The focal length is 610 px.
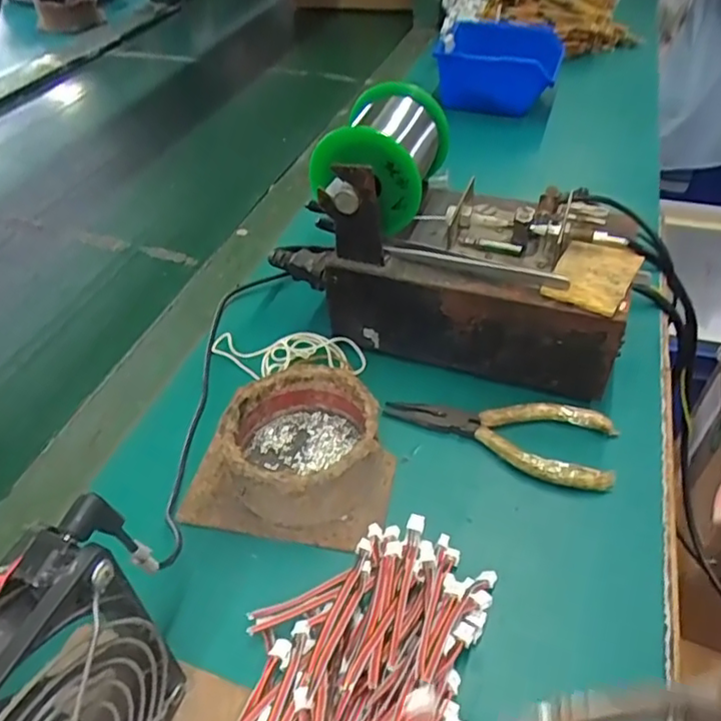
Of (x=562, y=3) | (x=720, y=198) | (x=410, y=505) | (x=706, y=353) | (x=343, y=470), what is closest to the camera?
(x=343, y=470)

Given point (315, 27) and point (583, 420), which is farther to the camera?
point (315, 27)

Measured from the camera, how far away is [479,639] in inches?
10.98

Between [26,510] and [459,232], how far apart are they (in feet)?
0.979

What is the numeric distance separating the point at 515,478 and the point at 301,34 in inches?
37.71

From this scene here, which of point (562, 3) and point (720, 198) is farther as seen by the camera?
point (720, 198)

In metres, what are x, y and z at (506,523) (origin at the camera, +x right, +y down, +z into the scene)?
(0.077, 0.086, 0.323)

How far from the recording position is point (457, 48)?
707 mm

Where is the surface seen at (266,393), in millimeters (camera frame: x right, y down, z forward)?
(-54, 19, 354)

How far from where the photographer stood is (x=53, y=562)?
17.7 centimetres

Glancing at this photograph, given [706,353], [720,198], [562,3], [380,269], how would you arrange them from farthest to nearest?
[720,198] > [706,353] > [562,3] > [380,269]

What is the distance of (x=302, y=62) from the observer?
43.11 inches

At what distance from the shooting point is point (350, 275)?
37.8cm

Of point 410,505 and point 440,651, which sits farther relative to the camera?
point 410,505

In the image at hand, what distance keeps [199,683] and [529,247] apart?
0.969ft

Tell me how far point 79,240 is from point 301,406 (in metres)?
0.290

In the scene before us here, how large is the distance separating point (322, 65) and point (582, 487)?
955 millimetres

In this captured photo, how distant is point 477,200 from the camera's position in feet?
1.359

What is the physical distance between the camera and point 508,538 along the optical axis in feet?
1.040

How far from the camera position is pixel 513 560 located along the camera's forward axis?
0.310 meters

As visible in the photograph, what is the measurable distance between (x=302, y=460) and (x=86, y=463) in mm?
130

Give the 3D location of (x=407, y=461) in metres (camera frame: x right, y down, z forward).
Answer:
(0.027, 0.058, 0.354)

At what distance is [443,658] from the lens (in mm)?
261
